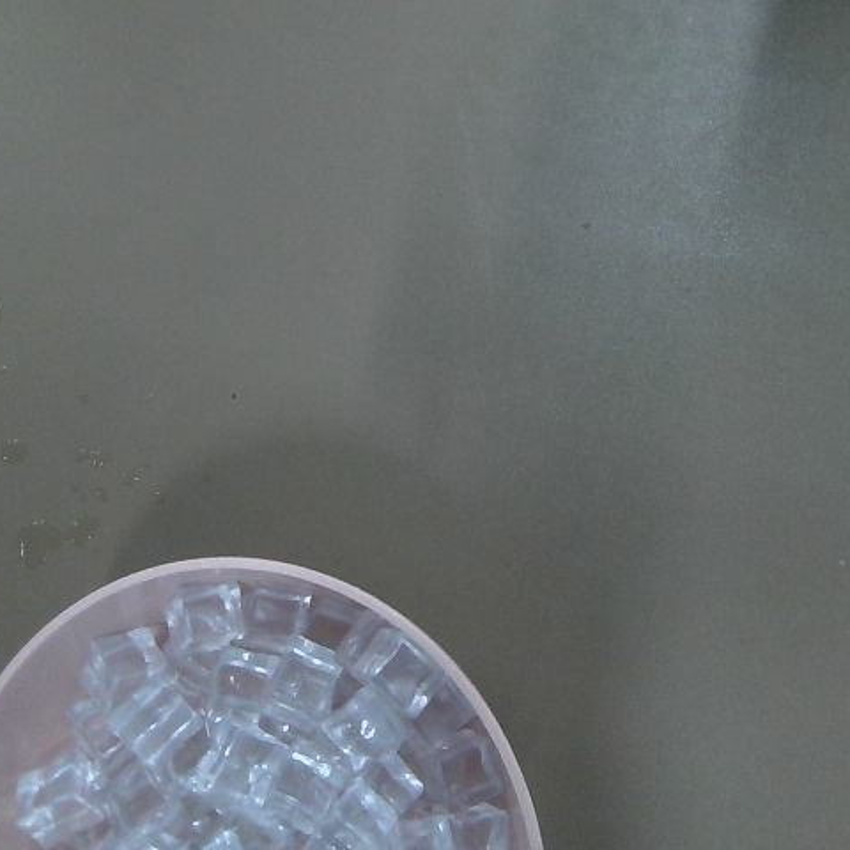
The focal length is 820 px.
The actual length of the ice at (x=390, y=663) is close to 3 centimeters.
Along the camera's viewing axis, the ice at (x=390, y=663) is 26 centimeters out.
